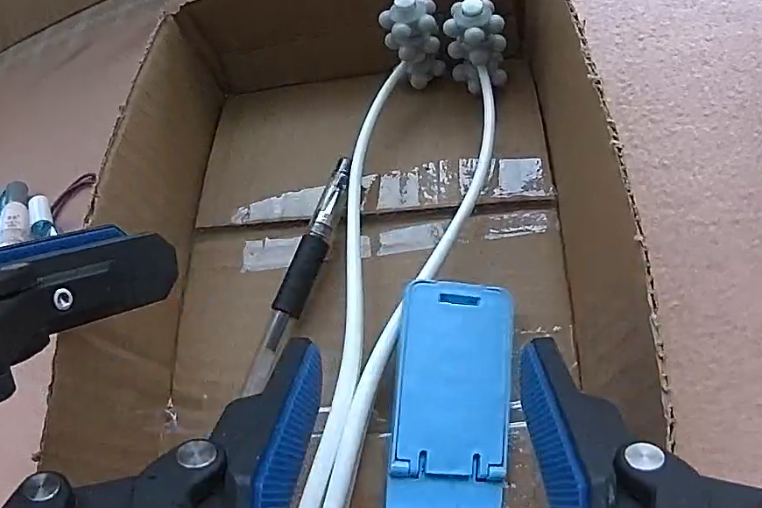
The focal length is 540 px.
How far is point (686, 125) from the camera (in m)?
0.215
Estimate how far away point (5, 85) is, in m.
0.344
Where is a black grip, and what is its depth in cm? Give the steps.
Pixel: (301, 275)
Endpoints: (284, 312), (318, 236)
Size in the image = √((318 - 284)² + (312 - 236)²) = 83 px
Actual size ≈ 3.0 cm
Distance = focal length × actual size / size in the image = 540 × 3.0 / 83 = 19.5 cm
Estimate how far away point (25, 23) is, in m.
0.364
